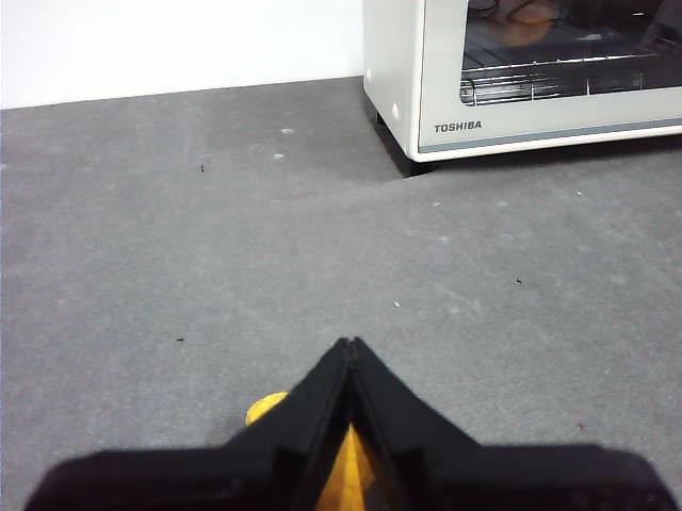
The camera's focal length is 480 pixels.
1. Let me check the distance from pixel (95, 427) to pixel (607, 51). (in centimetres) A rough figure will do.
Around 45 centimetres.
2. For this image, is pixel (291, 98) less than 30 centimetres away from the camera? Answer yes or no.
No.
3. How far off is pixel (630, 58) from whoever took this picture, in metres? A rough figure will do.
Around 0.40 metres.
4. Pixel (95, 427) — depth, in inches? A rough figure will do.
Around 10 inches.
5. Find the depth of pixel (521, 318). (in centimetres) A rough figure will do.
Around 29 centimetres.
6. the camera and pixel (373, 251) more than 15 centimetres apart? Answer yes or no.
Yes.
